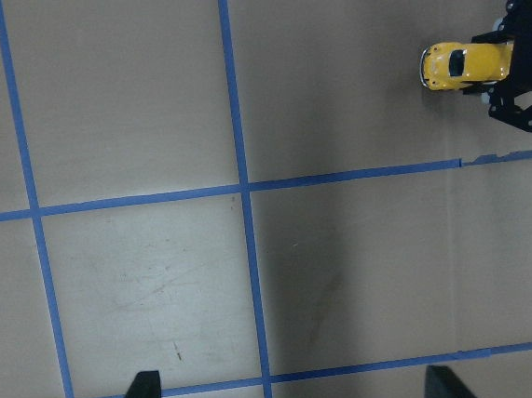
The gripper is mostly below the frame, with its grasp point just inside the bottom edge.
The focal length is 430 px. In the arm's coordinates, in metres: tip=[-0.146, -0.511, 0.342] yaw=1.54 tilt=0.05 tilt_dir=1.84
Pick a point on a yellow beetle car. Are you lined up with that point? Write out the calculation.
Yellow beetle car: at (451, 65)
Where the gripper would land: (255, 244)
Error right in the image: about 0.198 m
Error up in the image: about 0.186 m
Image right, in the arm's axes = (cos(yaw), sin(yaw)) = (cos(1.54), sin(1.54)) = (0.031, 1.000)
Image up, in the arm's axes = (-sin(yaw), cos(yaw)) = (-1.000, 0.031)
Move = error right * image right + error up * image up = 0.198 * (0.031, 1.000) + 0.186 * (-1.000, 0.031) = (-0.180, 0.204) m
Goal = tip + move = (-0.146, -0.511) + (-0.180, 0.204) = (-0.326, -0.307) m
Distance to move = sqrt((-0.180)^2 + 0.204^2) = 0.272 m
Lined up (within 0.02 m)? 0.272 >= 0.02, so no
